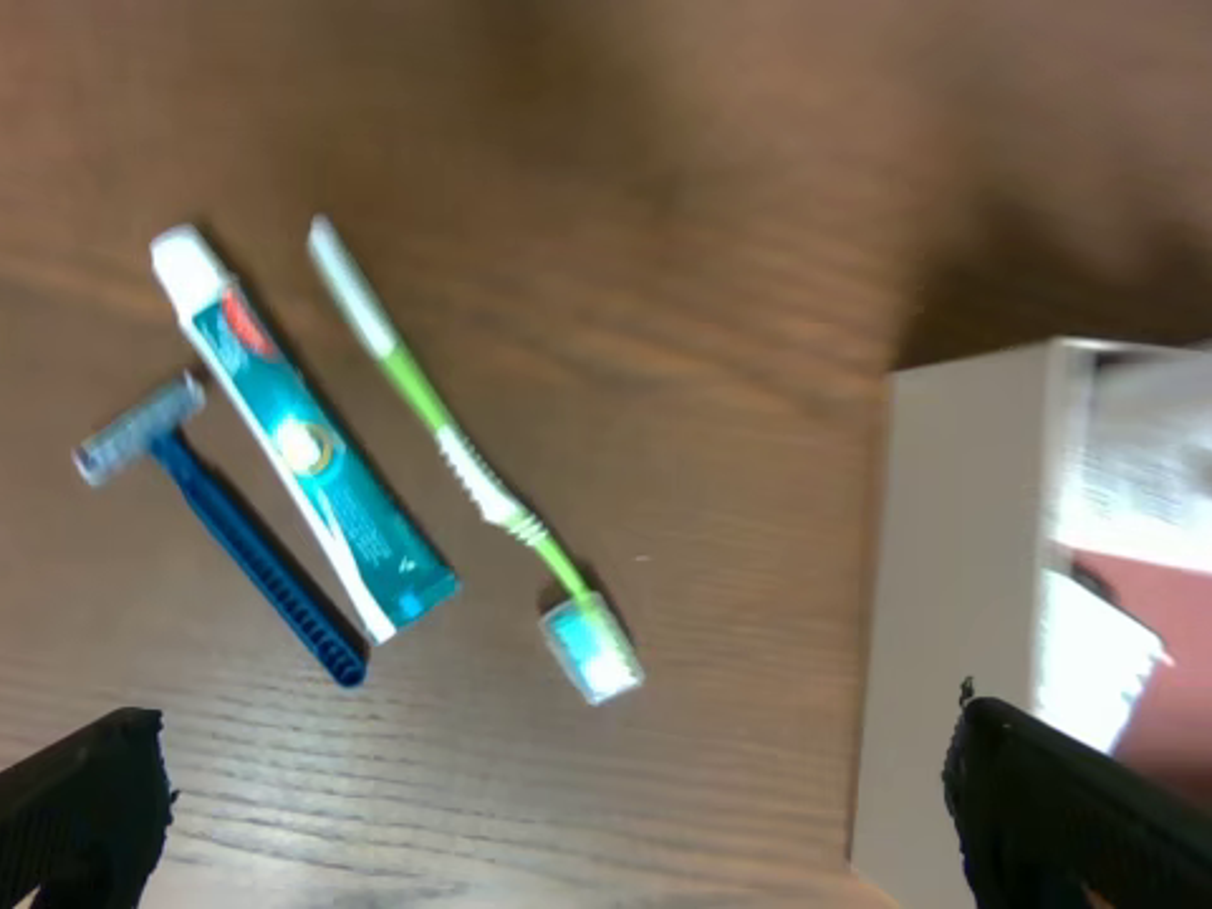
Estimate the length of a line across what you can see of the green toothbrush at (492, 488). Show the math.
Actual size ≈ 20.3 cm
Edge pixels: (322, 215), (620, 693)
Apparent size = sqrt((620 - 322)^2 + (693 - 215)^2) = 563 px
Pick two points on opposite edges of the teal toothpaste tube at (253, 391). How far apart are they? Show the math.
Actual size ≈ 15.2 cm
Edge pixels: (152, 254), (419, 615)
Apparent size = sqrt((419 - 152)^2 + (615 - 254)^2) = 449 px
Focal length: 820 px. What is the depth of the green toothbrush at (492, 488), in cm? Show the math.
Distance = focal length * actual size / apparent size = 820 * 20.3 / 563 = 29.6 cm
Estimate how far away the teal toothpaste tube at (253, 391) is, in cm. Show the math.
Distance = focal length * actual size / apparent size = 820 * 15.2 / 449 = 27.8 cm
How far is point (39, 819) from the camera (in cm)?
7.2
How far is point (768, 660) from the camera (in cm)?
31.6
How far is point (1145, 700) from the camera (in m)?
0.338
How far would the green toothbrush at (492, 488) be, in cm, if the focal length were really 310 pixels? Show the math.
Distance = focal length * actual size / apparent size = 310 * 20.3 / 563 = 11.2 cm
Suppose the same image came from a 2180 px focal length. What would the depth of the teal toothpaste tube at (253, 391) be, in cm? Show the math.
Distance = focal length * actual size / apparent size = 2180 * 15.2 / 449 = 73.8 cm
